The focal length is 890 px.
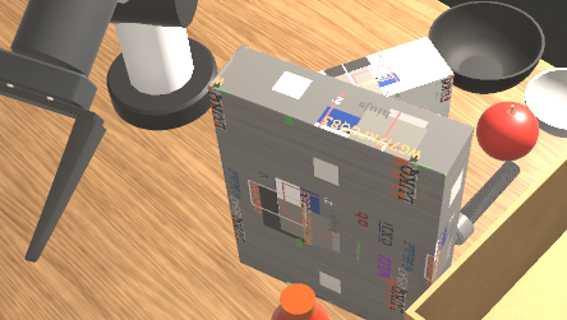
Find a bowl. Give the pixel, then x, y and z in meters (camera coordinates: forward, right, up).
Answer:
[488,45], at (1.093, 0.247, 0.138)

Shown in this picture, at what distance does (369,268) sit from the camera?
79.8cm

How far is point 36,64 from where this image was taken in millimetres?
659

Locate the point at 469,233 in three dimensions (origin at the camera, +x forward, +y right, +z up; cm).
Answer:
(90.9, 18.9, -7.6)

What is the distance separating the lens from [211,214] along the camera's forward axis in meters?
0.968

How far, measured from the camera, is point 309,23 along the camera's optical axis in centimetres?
115.1

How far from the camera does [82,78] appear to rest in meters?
0.653

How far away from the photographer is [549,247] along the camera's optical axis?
2.991 feet

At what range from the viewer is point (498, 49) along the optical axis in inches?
42.84

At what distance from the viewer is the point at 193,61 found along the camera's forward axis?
3.513 ft

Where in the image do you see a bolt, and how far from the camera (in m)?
[484, 199], 0.932 m
